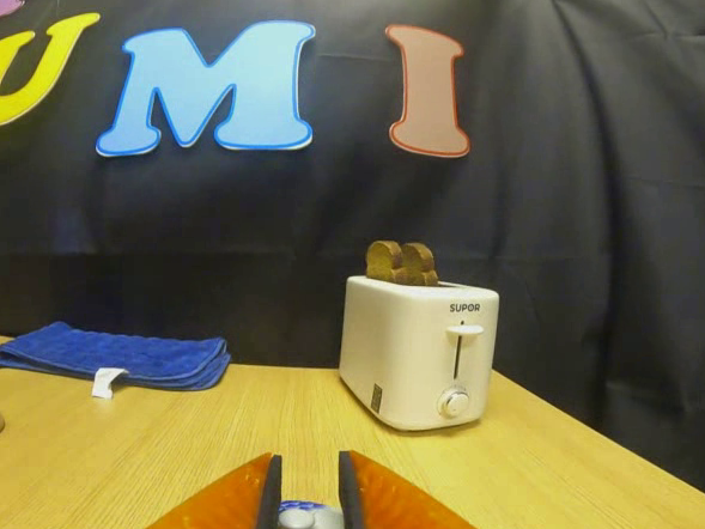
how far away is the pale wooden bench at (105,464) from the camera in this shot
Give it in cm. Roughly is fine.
~21cm
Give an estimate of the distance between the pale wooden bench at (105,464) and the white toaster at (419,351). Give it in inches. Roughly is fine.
~11in
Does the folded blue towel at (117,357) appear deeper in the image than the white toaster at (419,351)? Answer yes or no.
yes
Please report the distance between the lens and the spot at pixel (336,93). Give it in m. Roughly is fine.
~0.59m
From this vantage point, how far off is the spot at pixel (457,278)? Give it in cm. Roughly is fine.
~62cm
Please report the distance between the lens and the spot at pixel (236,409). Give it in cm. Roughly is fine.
~36cm
